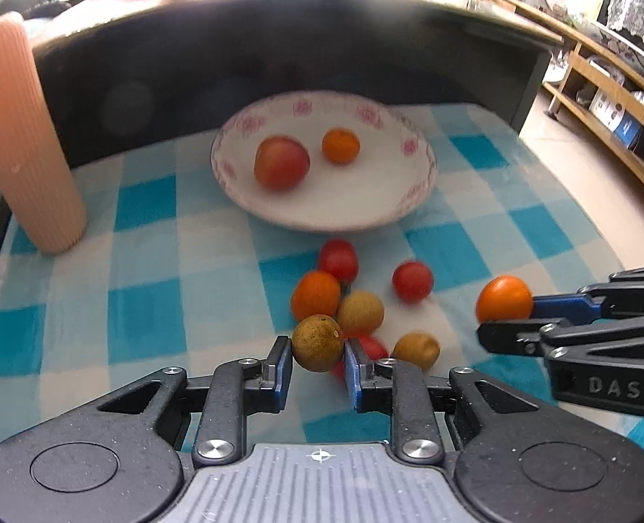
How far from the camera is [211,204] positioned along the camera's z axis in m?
0.27

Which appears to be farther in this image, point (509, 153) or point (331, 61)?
point (509, 153)

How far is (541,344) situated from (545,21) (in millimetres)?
1571

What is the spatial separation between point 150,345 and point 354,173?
21.1 cm

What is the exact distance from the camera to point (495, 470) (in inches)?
1.97

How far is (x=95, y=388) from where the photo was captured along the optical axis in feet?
0.57

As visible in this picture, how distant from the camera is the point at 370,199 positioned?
0.27 metres

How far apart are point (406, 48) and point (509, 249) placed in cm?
22.4

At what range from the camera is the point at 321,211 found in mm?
262

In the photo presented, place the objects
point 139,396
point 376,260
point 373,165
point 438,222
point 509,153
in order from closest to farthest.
point 139,396 < point 376,260 < point 438,222 < point 373,165 < point 509,153

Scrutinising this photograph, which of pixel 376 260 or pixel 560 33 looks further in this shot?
pixel 560 33

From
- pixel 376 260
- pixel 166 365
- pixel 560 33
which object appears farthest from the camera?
pixel 560 33

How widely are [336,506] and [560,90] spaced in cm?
149.5

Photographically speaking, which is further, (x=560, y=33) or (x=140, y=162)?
(x=560, y=33)

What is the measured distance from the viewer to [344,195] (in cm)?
27.6

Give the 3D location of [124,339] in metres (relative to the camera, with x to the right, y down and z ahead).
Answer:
(-0.128, 0.051, 0.195)

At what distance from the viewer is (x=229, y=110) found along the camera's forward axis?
310 millimetres

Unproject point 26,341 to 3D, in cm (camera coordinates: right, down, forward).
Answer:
(-21.4, 5.7, 17.9)

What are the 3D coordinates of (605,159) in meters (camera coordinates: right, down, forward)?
(1.096, -0.397, 0.969)

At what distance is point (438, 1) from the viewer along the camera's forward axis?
0.855ft

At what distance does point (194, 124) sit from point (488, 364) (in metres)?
0.33

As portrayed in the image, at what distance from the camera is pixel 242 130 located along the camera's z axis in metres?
0.29

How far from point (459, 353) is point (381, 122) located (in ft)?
0.73
